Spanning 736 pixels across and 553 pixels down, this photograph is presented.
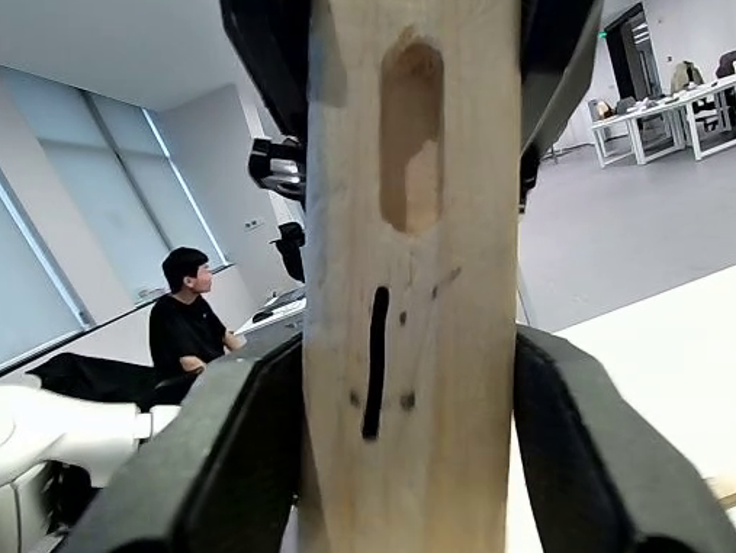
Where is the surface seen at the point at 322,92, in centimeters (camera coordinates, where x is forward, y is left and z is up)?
(8.3, 0.8, 3.3)

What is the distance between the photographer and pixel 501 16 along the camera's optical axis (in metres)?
0.08

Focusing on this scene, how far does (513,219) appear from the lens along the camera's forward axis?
7.8cm

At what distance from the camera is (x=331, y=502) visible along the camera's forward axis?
0.256 ft

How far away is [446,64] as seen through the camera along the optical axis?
0.260 ft

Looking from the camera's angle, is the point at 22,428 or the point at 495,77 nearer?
the point at 495,77

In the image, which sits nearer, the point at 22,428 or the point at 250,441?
the point at 250,441

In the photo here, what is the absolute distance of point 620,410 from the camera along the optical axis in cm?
6.4

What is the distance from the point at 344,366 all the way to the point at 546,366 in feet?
0.12

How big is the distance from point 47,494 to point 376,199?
286mm

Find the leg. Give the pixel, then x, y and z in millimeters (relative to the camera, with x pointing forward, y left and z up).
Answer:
(411, 381), at (77, -8, -19)

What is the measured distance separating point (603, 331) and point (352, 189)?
73.1cm

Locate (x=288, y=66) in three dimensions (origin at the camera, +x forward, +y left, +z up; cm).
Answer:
(8.6, 1.4, 3.8)

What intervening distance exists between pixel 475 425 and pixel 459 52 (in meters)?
0.07

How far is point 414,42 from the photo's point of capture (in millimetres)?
80

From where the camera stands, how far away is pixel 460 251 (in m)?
0.08

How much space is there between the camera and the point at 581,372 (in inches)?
2.86
